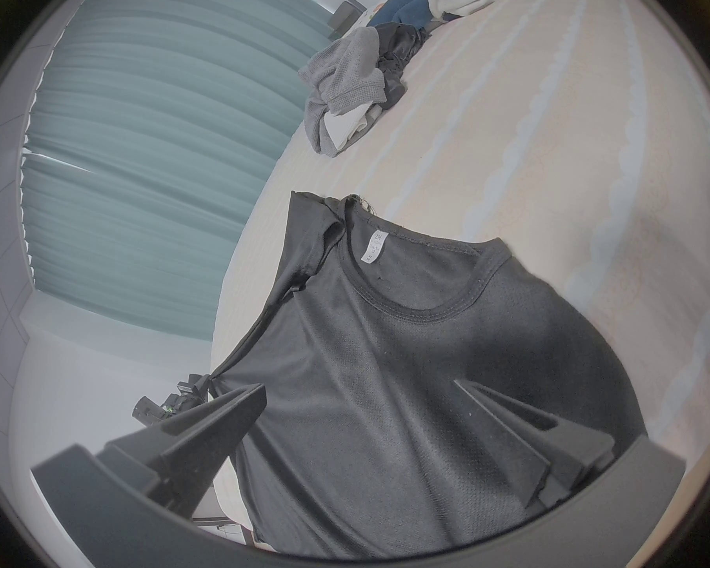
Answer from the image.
Q1. What's the depth of pixel [429, 117] in this frame?
A: 3.3 inches
B: 6.8 inches
C: 4.7 inches
A1. B

Q2. How far is pixel [290, 117] from where the picture was taken?
A: 83.5 inches
B: 43.3 inches
A2. B

Q3. Need to know if pixel [303, 244] is further from the camera than pixel [168, 228].
A: Yes
B: No
A3. B

Q4. Camera distance of pixel [342, 222]?
A: 3.9 inches
B: 8.5 inches
C: 0.8 inches
D: 1.8 inches
A4. B

Q5. How far does pixel [503, 385] lie from the point of view of this shot?
A: 33.2 inches
B: 3.2 inches
C: 15.2 inches
D: 6.9 inches
A5. B

